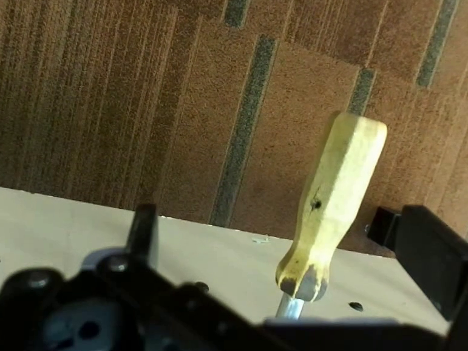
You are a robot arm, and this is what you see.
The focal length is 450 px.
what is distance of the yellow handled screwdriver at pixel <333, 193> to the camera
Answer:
10.7 inches
